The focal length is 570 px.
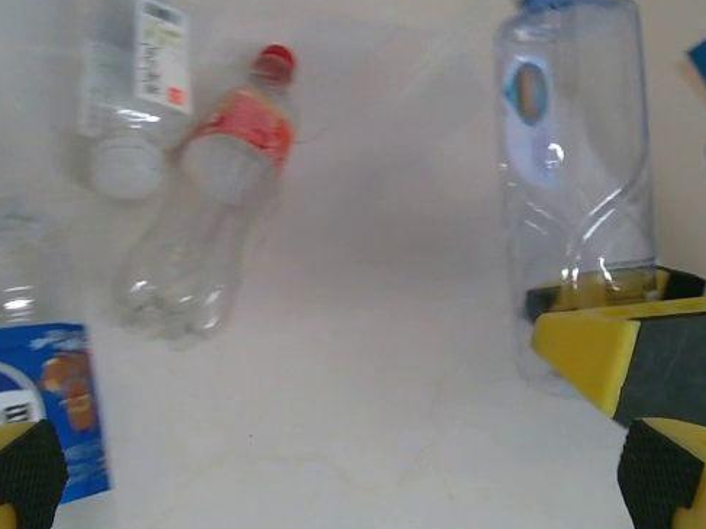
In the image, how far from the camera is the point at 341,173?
454 millimetres

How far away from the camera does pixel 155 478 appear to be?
0.292 metres

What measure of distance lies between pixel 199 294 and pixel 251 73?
215 mm

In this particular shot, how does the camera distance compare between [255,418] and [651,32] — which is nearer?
[255,418]

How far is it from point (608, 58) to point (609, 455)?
38.5 centimetres

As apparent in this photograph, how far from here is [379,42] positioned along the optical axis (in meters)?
0.558

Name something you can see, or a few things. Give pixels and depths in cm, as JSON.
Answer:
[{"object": "red-label bottle", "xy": [213, 200], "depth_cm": 37.3}]

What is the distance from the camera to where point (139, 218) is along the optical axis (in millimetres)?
343

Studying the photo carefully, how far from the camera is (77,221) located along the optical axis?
0.320m

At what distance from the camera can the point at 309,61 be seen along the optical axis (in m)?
0.488

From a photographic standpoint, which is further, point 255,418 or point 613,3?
point 255,418

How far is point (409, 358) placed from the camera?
16.41 inches

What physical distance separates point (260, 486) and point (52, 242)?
0.177m

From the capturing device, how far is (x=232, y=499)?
1.014ft

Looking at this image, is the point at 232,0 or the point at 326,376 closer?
the point at 326,376

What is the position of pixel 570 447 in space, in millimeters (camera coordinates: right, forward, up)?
(174, 471, -146)

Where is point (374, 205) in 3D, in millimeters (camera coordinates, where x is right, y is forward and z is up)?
(17, 460, 48)

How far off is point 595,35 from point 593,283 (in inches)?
3.76
